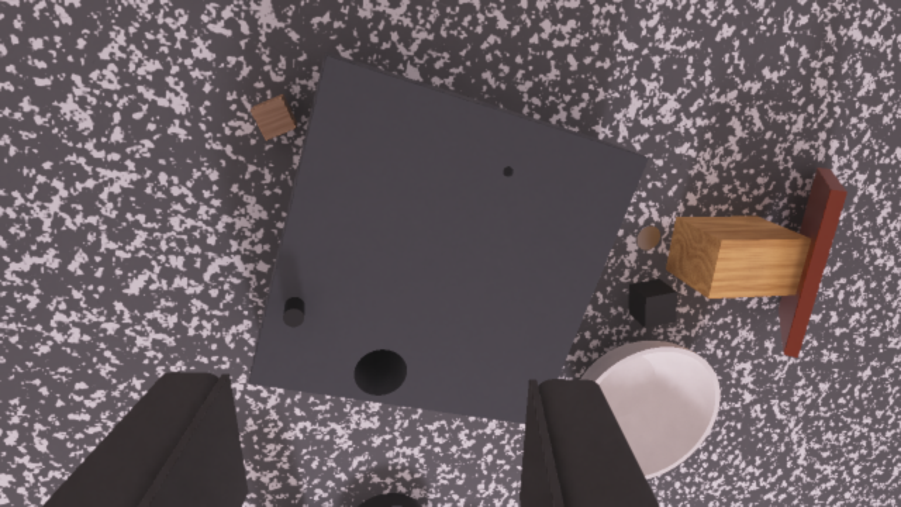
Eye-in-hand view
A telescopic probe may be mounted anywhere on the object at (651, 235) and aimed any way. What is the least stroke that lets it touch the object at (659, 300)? 3.0 cm.
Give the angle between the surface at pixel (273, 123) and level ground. 0°.
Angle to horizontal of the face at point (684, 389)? 54°.
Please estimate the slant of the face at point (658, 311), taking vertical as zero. 90°.
